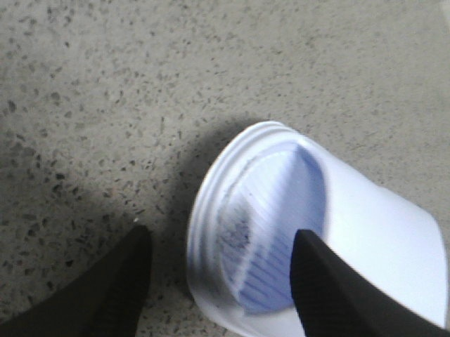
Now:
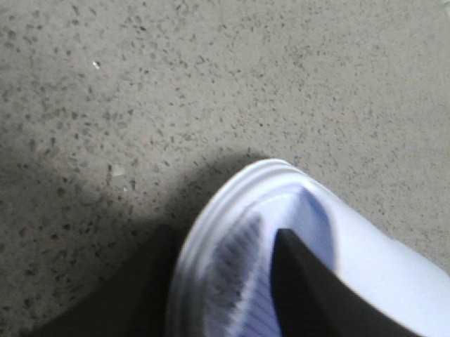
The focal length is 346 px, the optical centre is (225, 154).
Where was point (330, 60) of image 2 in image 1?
[336, 43]
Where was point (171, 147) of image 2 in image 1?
[208, 107]
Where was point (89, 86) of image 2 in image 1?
[148, 52]
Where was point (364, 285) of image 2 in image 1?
[369, 221]
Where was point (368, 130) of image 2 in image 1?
[369, 108]
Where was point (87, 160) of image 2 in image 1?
[147, 111]
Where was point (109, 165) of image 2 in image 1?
[163, 116]
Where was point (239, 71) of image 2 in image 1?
[261, 47]
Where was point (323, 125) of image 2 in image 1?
[330, 99]
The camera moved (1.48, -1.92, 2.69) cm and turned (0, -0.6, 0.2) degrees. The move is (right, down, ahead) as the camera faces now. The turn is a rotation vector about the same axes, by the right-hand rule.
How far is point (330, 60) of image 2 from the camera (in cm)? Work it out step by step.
Match in image 1: (336, 43)
Lens distortion: small
Corrected for the turn = (336, 43) rotated by (0, 0.6, -0.2) degrees = (340, 42)
Shift in y = 42 − 60 = -18 px
Pixels from centre = 42 − 154 = -112 px
Depth = (focal length × move down − pixels from centre × move ahead) ÷ shift = (346 × (-1.92) − (-112) × 2.69) ÷ (-18) = (-664.32 − (-301.28)) ÷ (-18) = -363.04 ÷ (-18) = 20.2 cm
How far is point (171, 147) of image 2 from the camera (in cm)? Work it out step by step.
Match in image 1: (208, 107)
Lens distortion: small
Corrected for the turn = (208, 107) rotated by (0, 0.6, -0.2) degrees = (211, 107)
Shift in x = 211 − 171 = 40 px
Pixels from centre = 211 − 225 = -14 px
Depth = (focal length × move right − pixels from centre × move ahead) ÷ shift = (346 × 1.48 − (-14) × 2.69) ÷ 40 = (512.08 − (-37.66)) ÷ 40 = 549.74 ÷ 40 = 13.7 cm
